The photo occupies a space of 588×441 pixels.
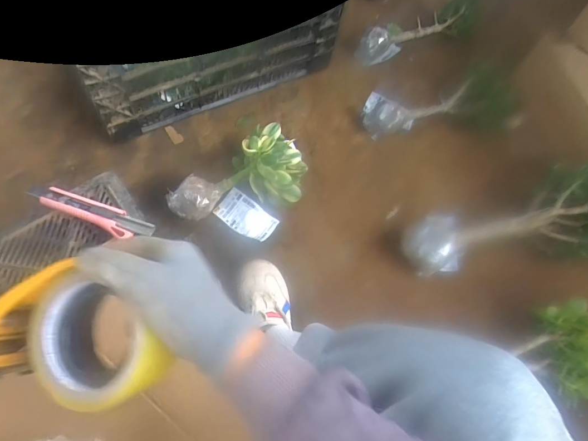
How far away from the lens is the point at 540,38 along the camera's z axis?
932 millimetres

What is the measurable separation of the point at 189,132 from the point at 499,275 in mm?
811

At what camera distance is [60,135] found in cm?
83.2

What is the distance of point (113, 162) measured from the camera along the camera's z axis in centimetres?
82.9

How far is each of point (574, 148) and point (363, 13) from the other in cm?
74.0

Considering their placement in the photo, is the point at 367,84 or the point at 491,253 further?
the point at 367,84

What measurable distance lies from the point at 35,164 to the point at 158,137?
25.2 centimetres

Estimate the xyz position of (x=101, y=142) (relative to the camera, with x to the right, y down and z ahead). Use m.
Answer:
(-0.438, -0.176, 0.839)

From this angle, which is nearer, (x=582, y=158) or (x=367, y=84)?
(x=582, y=158)

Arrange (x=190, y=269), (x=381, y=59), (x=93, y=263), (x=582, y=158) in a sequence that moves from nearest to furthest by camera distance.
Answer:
1. (x=93, y=263)
2. (x=190, y=269)
3. (x=582, y=158)
4. (x=381, y=59)

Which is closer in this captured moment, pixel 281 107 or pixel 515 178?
pixel 281 107

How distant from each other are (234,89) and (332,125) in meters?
0.256

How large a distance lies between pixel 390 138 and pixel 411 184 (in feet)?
0.436

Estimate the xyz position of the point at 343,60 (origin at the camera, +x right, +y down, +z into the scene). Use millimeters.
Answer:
(147, -477, 1112)

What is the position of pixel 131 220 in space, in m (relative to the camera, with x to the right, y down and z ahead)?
(-0.228, 0.000, 0.514)

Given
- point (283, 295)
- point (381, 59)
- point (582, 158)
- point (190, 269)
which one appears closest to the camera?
point (190, 269)

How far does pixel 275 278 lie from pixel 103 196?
338 mm

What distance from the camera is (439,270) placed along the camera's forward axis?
792 millimetres

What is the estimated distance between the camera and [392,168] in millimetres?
940

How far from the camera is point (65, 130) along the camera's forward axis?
0.840 m

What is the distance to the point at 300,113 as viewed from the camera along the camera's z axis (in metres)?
0.945

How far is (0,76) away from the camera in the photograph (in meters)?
0.890

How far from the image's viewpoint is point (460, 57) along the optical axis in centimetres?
105.0
